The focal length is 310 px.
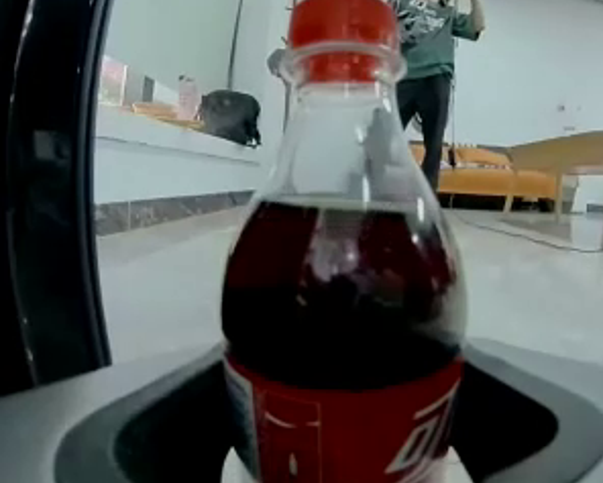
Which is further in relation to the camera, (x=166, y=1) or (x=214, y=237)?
(x=166, y=1)

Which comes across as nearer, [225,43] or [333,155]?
[333,155]

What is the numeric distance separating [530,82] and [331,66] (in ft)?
12.336

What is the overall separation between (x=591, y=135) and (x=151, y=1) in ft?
6.425

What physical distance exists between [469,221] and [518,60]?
241.2 centimetres

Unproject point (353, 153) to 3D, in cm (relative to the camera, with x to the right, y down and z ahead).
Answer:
(1.4, -2.5, 8.3)

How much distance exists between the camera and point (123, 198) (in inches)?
36.87

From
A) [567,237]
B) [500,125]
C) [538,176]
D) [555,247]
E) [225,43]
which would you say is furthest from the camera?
[500,125]

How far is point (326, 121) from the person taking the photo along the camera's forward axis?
3.39 inches

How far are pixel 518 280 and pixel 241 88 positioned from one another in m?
2.134

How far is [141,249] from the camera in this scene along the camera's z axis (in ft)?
2.541

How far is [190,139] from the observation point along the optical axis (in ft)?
4.153

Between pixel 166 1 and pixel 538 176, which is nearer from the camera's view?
pixel 166 1

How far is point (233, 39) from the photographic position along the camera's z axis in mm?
1940

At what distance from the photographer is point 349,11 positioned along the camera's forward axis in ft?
0.255

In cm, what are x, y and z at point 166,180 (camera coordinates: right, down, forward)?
(-53.3, -22.8, 115.3)

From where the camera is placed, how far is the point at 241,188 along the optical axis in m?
1.920

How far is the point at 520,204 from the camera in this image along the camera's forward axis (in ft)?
8.213

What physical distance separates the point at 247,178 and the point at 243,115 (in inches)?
17.46

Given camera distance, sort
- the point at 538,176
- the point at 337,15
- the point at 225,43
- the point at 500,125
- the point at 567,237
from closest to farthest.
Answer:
the point at 337,15 < the point at 567,237 < the point at 225,43 < the point at 538,176 < the point at 500,125

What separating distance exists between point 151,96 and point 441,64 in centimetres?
153.0

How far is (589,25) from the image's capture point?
212.4 cm

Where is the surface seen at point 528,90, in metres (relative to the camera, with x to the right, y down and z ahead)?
(2.408, -1.564, 2.487)
